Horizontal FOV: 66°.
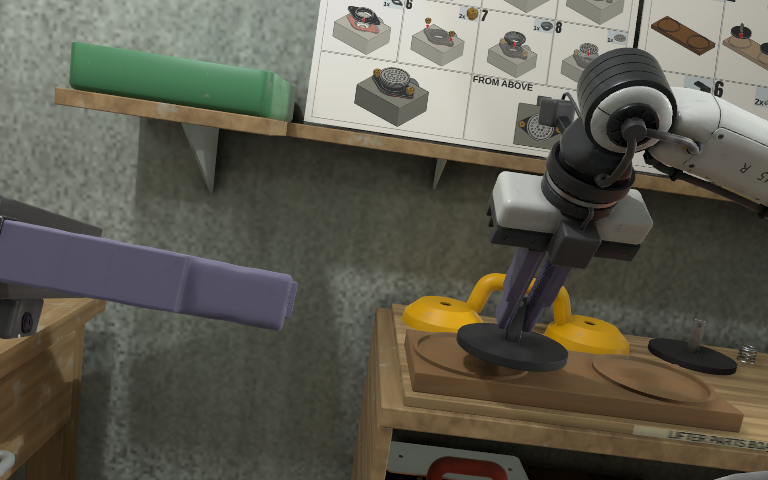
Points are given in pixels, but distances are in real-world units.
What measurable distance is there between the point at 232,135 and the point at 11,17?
1.135ft

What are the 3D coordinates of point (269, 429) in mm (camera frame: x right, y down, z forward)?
(-185, 307, 953)

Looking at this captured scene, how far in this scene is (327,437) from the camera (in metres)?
0.958

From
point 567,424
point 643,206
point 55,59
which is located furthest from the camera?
point 55,59

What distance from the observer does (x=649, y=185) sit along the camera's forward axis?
0.787 metres

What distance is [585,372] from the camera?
2.163ft

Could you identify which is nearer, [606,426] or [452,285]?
[606,426]

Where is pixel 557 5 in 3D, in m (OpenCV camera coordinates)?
(0.231, -0.312, 0.783)

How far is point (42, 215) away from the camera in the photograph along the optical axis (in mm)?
296

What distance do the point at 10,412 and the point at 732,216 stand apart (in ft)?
3.344

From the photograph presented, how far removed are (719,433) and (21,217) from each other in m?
0.644

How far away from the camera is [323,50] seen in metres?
0.767

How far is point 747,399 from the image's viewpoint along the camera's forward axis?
0.714m

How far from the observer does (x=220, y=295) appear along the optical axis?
25.3 centimetres

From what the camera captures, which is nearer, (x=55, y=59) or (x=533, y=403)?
(x=533, y=403)

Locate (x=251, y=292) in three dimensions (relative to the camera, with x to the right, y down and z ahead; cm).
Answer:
(-5.7, 2.3, 25.4)

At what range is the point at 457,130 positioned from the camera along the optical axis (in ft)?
2.547

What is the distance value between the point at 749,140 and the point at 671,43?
43.4cm

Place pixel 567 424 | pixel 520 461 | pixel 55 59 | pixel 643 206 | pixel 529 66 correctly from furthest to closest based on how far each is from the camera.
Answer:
pixel 520 461 > pixel 55 59 > pixel 529 66 > pixel 567 424 > pixel 643 206

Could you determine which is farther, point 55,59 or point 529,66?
point 55,59

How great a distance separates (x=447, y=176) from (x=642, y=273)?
1.134 ft

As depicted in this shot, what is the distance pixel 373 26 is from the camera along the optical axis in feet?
2.528

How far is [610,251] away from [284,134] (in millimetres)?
427
